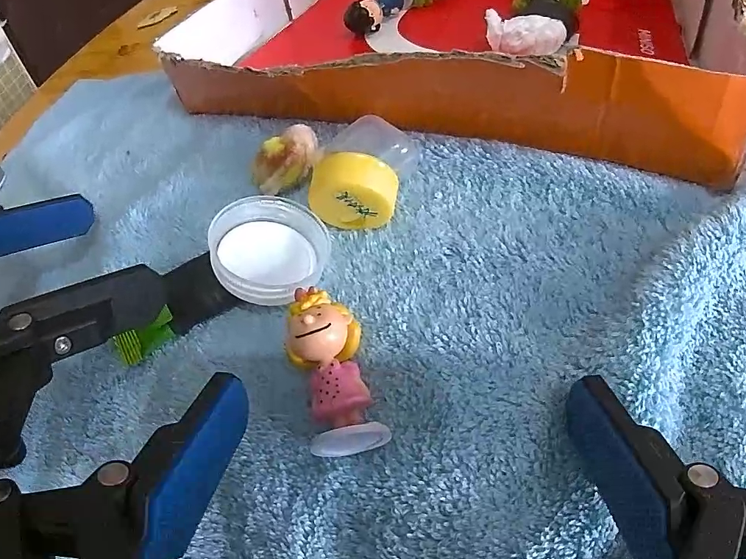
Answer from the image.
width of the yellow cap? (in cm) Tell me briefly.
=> Close to 3 cm.
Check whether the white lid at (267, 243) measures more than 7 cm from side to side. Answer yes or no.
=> No
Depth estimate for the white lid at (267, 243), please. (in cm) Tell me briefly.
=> I'd say 14 cm.
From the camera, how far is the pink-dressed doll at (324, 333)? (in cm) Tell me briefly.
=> I'd estimate 12 cm.
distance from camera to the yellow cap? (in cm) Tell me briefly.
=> The yellow cap sits about 14 cm away.
